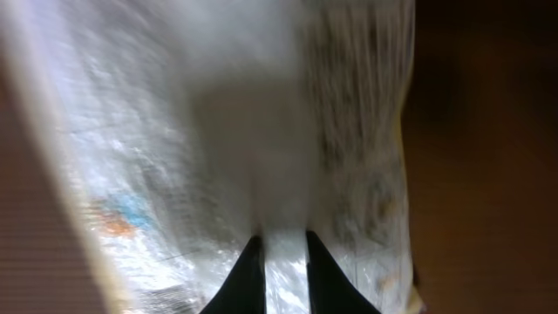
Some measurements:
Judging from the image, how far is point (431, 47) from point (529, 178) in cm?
Around 7.7 cm
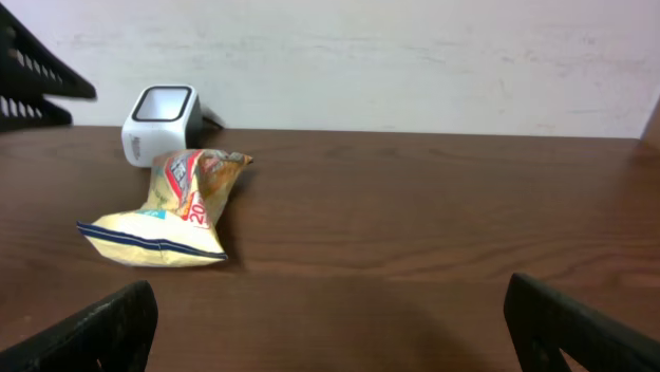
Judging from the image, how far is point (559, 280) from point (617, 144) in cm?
Around 42.8 cm
